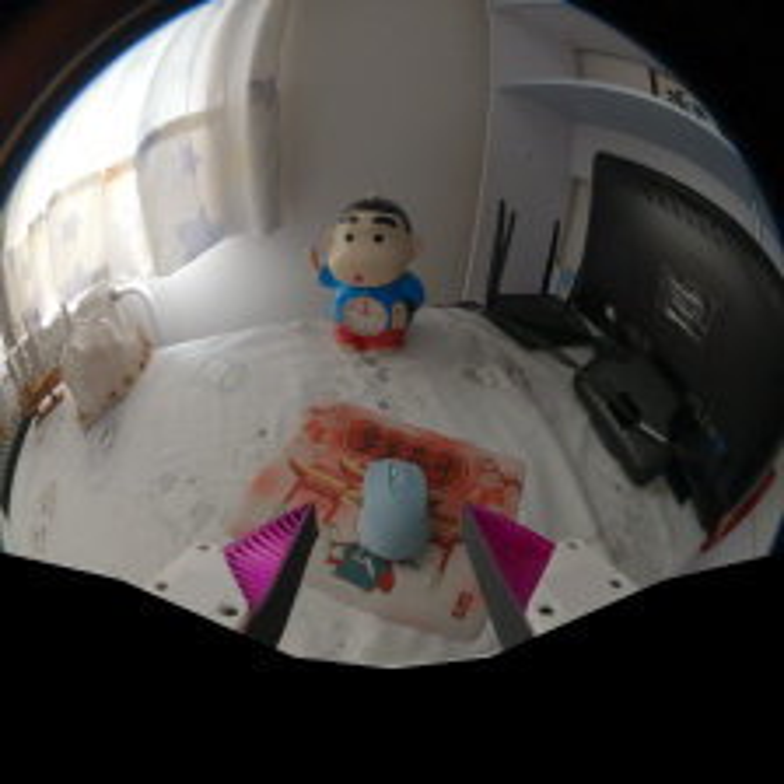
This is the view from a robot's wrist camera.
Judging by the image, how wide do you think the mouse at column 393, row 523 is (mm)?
52
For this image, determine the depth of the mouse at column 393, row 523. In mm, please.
231
